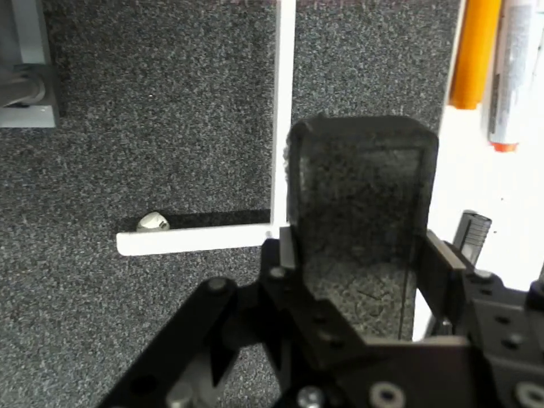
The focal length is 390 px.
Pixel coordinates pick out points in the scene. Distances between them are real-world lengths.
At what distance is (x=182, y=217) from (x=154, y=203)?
0.080 metres

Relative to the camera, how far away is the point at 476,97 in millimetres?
221

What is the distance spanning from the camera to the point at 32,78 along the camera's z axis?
2.355ft

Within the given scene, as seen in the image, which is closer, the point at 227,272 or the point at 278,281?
the point at 278,281

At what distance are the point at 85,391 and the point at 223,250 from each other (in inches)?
23.25

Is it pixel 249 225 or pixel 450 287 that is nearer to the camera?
pixel 450 287

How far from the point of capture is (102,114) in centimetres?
90.2

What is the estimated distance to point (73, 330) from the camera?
1072 mm

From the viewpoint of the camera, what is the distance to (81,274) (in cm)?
102.3

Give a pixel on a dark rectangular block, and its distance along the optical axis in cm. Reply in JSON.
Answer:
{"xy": [364, 176], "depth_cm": 14.5}

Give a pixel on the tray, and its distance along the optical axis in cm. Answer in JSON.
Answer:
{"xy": [522, 226], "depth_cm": 26.3}

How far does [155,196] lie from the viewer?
99.7 centimetres

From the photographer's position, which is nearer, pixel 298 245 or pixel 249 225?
pixel 298 245

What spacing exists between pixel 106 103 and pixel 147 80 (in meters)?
0.108

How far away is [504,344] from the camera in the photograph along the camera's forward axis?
88 millimetres

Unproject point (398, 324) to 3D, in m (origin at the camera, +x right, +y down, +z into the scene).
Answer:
(0.053, 0.051, 0.162)

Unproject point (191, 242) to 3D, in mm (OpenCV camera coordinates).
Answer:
(-198, 95, 962)

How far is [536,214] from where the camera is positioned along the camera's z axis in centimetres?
25.9

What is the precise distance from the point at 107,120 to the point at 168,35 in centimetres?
23.9

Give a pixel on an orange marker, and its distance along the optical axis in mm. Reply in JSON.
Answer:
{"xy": [474, 56], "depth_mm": 215}
